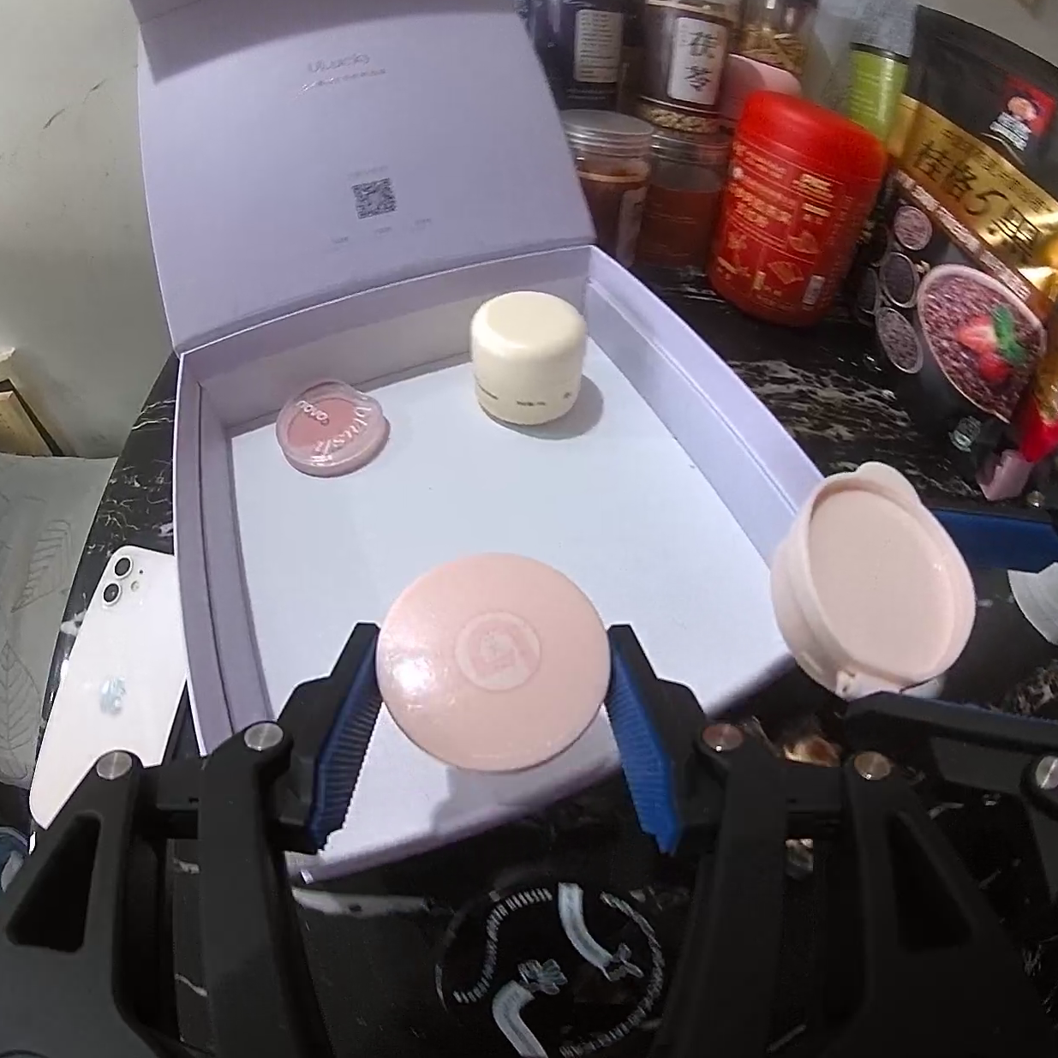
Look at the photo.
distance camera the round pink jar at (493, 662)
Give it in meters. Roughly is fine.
0.11 m.
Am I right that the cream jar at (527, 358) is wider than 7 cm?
Nope.
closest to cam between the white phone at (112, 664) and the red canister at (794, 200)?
The white phone.
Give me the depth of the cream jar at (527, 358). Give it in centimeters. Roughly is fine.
22 cm.
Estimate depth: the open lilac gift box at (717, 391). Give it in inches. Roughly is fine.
8 in.
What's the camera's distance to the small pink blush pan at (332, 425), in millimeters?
243 mm.
